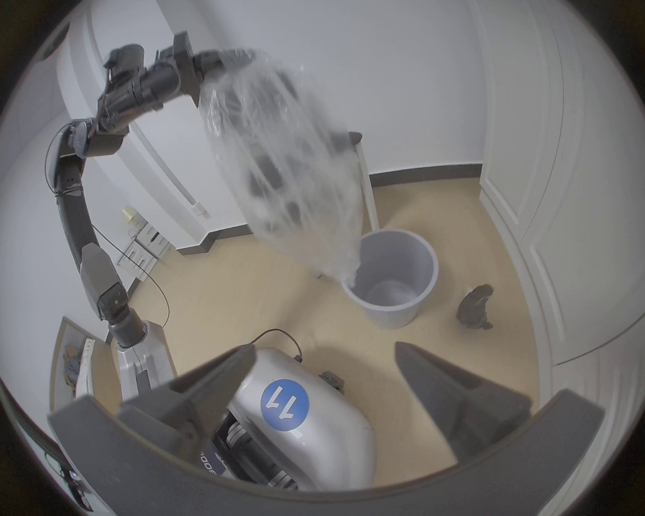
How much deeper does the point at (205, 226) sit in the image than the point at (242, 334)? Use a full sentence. From the camera, the point at (205, 226) is more distant than the point at (242, 334) by 56.0 cm.
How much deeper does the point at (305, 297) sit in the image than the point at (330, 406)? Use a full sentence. From the camera, the point at (305, 297) is more distant than the point at (330, 406) by 45.6 cm.
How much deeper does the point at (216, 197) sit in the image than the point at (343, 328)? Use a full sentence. From the camera, the point at (216, 197) is more distant than the point at (343, 328) by 40.3 cm.
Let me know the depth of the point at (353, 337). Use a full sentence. Looking through the camera, the point at (353, 337) is about 53.2 cm away.
